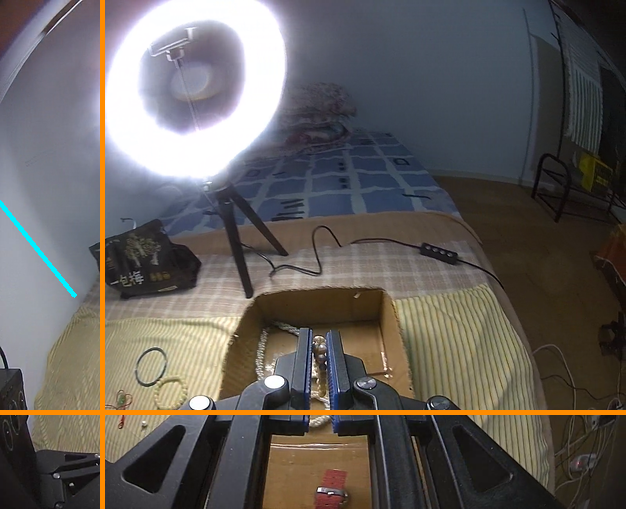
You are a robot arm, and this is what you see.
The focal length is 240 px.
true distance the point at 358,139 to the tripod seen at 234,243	41.4 inches.
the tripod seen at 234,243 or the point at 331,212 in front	The tripod seen at 234,243.
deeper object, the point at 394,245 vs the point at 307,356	The point at 394,245.
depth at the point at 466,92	39.1 inches.
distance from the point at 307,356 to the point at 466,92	70.4 inches.
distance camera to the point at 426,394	8.9 inches.
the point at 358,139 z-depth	43.8 inches.
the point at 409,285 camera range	13.8 inches.
